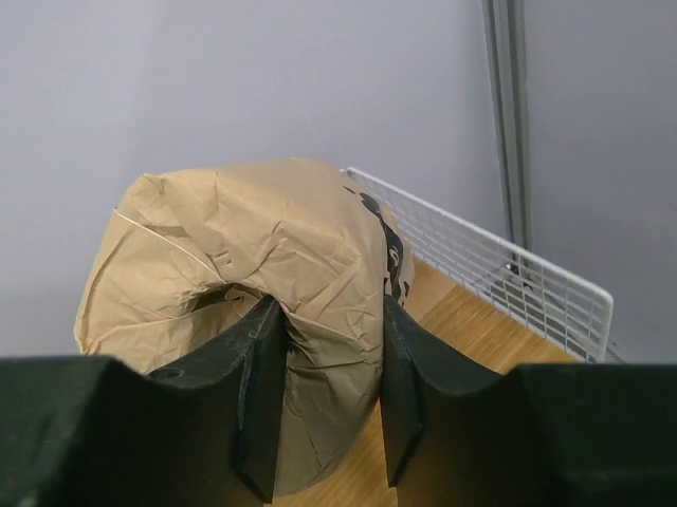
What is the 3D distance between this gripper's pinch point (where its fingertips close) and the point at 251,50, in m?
0.339

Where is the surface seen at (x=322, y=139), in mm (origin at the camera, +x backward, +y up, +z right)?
(-481, 131, -21)

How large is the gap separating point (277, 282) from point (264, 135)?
14.43 inches

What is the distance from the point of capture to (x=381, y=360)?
0.403 feet

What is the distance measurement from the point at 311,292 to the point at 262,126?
36.6 cm

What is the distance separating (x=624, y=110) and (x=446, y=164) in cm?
22.2

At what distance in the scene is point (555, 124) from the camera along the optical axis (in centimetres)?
49.0

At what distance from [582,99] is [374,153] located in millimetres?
232

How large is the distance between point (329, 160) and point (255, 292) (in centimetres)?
39.3

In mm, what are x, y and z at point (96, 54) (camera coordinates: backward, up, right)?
(-354, 172, -211)

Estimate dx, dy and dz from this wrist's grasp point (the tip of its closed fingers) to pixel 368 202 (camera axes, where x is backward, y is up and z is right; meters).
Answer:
(-0.010, 0.037, 0.014)

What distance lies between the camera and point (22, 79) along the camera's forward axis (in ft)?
1.132

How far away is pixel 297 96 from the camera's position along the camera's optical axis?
17.38 inches

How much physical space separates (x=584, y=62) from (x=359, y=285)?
41.8 cm

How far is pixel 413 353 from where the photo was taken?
8.8 centimetres

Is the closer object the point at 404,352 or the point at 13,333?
the point at 404,352

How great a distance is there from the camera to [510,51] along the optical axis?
0.465 metres

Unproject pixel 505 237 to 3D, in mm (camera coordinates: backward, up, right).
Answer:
(-733, 28, 293)

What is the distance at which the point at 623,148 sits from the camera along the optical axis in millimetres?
419

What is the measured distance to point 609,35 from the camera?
36.3 centimetres

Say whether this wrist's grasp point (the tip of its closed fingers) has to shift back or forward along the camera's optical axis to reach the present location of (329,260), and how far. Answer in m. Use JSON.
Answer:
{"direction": "back", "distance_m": 0.031}

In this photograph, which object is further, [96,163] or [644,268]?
[644,268]

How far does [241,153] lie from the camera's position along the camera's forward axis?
454 mm

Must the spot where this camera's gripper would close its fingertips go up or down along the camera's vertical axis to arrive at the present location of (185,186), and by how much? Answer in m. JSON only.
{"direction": "up", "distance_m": 0.038}

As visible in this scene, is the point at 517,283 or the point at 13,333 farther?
the point at 517,283

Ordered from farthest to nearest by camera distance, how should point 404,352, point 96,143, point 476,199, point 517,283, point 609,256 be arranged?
point 517,283
point 476,199
point 609,256
point 96,143
point 404,352

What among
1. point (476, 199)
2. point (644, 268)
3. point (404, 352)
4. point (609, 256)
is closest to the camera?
point (404, 352)
